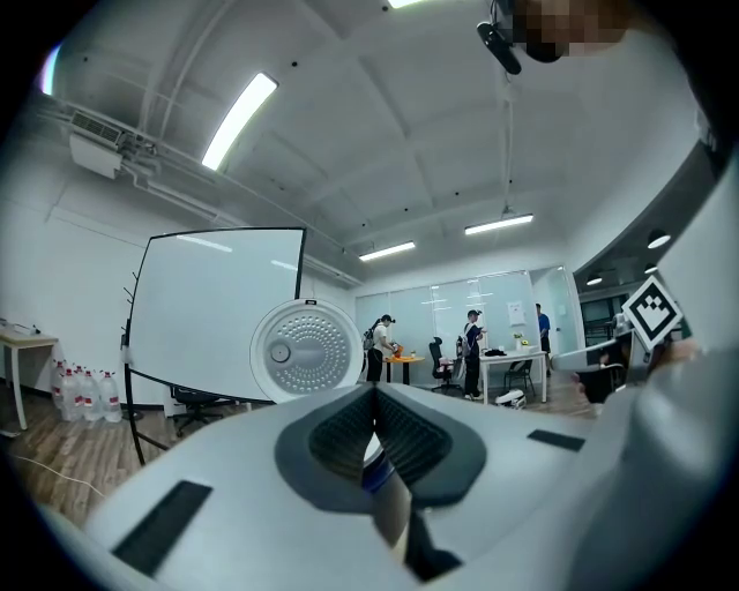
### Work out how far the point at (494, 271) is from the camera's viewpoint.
about 3.32 meters

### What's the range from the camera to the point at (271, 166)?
about 2.25 meters

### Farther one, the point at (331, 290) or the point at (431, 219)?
the point at (331, 290)

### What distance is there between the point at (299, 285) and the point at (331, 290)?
about 3.81 meters

